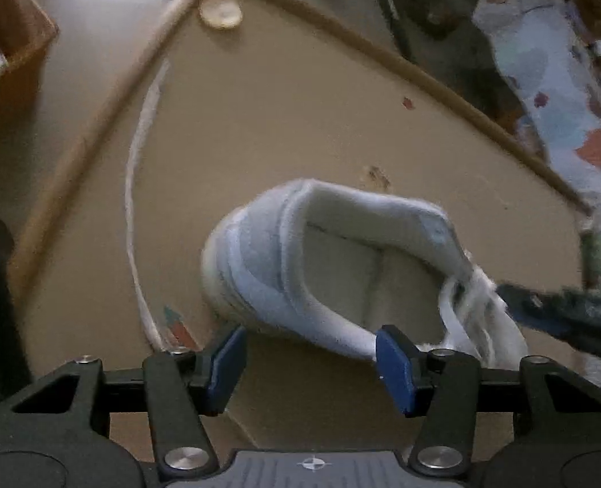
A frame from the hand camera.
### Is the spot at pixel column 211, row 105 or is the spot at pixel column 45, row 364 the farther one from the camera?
The spot at pixel column 211, row 105.

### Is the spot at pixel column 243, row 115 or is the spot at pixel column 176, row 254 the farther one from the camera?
The spot at pixel column 243, row 115.

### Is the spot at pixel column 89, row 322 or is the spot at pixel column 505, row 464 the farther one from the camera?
The spot at pixel column 89, row 322.

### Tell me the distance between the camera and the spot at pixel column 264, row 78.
28 centimetres.

